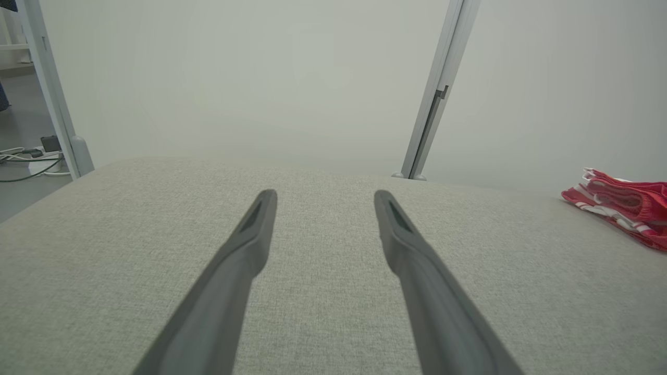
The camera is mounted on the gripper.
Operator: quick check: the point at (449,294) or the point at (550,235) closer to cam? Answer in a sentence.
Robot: Of the point at (449,294) and the point at (550,235), the lower depth value goes to the point at (449,294).
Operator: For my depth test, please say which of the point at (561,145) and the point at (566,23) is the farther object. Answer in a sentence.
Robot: Between the point at (561,145) and the point at (566,23), the one lying at greater depth is the point at (561,145).
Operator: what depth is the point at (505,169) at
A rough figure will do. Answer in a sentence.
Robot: The distance between the lens and the point at (505,169) is 0.76 m.
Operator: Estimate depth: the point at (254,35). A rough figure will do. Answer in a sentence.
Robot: Looking through the camera, the point at (254,35) is about 0.60 m away.
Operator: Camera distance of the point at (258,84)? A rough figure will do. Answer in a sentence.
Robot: The estimated depth of the point at (258,84) from the camera is 0.66 m.
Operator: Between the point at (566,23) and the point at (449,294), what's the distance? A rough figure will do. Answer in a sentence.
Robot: As the crow flies, the point at (566,23) to the point at (449,294) is 0.84 m.
